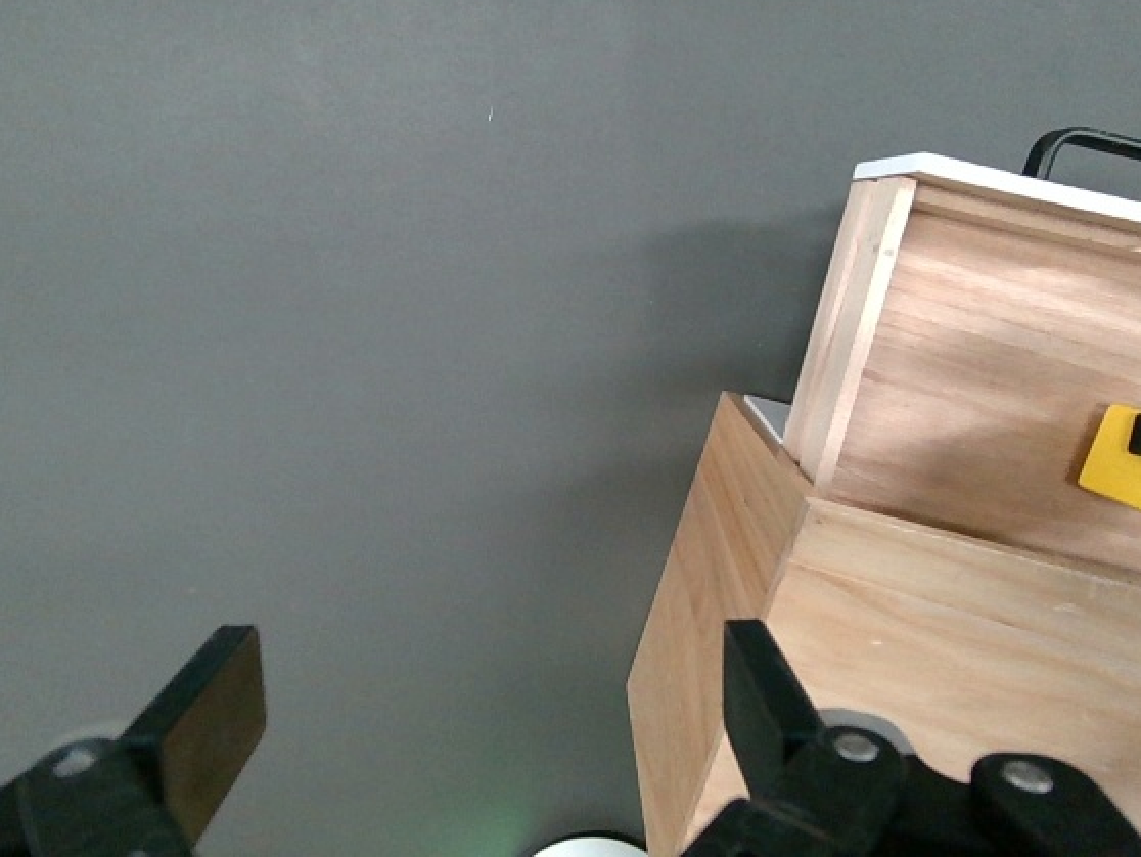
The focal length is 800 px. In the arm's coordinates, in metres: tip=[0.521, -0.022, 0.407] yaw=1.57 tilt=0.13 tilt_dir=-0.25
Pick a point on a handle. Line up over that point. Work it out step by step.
Handle: at (1092, 140)
Going straight down, the gripper lands at: (550, 336)
Gap right in the image: about 0.276 m
Gap up in the image: about 0.119 m
Image right, in the arm's axes = (cos(yaw), sin(yaw)) = (cos(1.57), sin(1.57)) = (0.001, 1.000)
Image up, in the arm's axes = (-sin(yaw), cos(yaw)) = (-1.000, 0.001)
Move = gap right * image right + gap up * image up = 0.276 * (0.001, 1.000) + 0.119 * (-1.000, 0.001) = (-0.119, 0.276) m
Goal = tip + move = (0.521, -0.022) + (-0.119, 0.276) = (0.402, 0.254) m
Distance to move = sqrt((-0.119)^2 + 0.276^2) = 0.301 m
Lined up before the move (within 0.02 m)? 0.301 >= 0.02, so no
